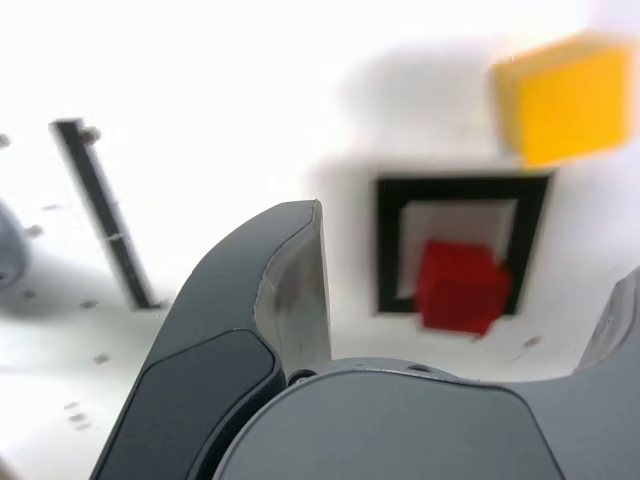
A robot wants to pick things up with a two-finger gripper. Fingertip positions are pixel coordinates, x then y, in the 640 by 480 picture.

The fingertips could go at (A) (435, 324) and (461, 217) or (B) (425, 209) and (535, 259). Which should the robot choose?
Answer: A

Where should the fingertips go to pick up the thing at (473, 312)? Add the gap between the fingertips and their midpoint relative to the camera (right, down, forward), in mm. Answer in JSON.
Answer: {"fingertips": [[406, 312], [511, 234]], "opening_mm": 83, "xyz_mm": [86, 22, 242]}

